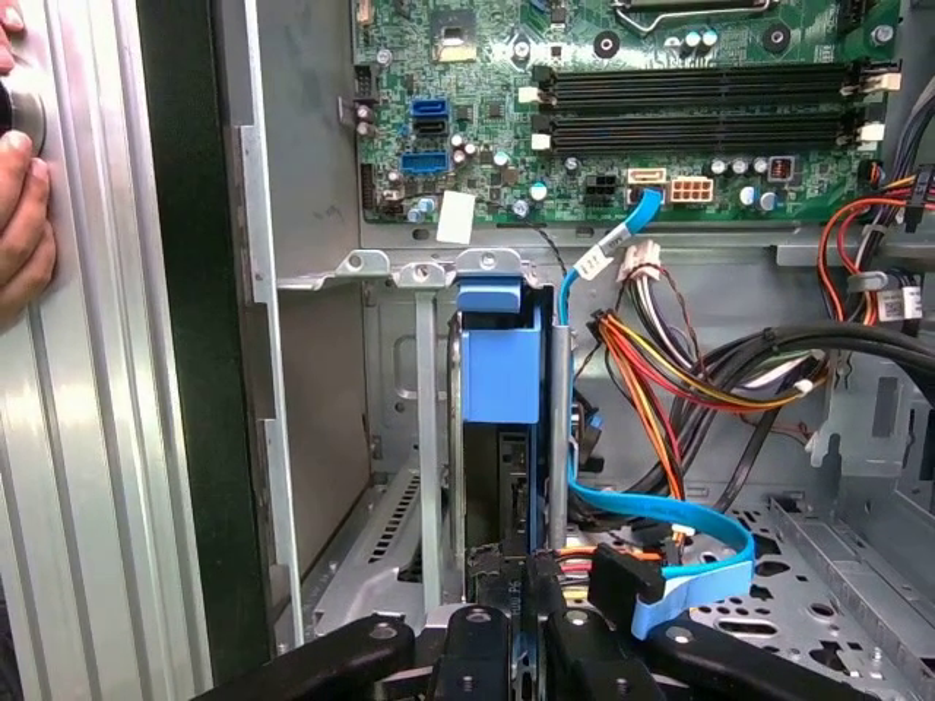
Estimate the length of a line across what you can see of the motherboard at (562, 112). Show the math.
Physical span: about 23.8 cm
Opposite edges: (354, 112), (884, 112)
Apparent span = 884 - 354 = 530 px
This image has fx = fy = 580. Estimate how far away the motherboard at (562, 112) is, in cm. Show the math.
Distance from the camera = focal length * physical span / apparent span = 580 * 23.8 / 530 = 26.0 cm
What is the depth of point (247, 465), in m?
0.158
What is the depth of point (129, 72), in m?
0.318
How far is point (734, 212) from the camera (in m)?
0.277
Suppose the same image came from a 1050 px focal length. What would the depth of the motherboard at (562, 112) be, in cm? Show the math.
Distance from the camera = focal length * physical span / apparent span = 1050 * 23.8 / 530 = 47.2 cm
